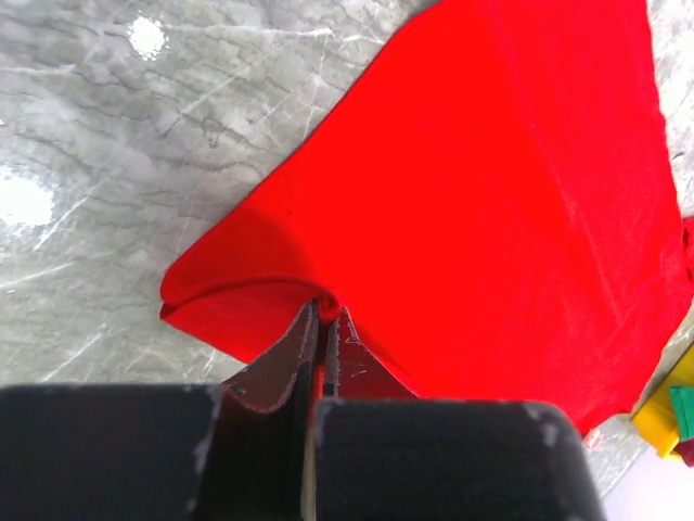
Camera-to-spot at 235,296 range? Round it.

8 inches

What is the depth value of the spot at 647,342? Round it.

21 inches

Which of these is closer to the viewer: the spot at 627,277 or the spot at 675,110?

the spot at 675,110

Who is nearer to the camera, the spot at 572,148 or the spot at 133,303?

the spot at 133,303

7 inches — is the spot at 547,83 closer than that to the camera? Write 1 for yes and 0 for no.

0

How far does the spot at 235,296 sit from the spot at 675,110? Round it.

15 inches

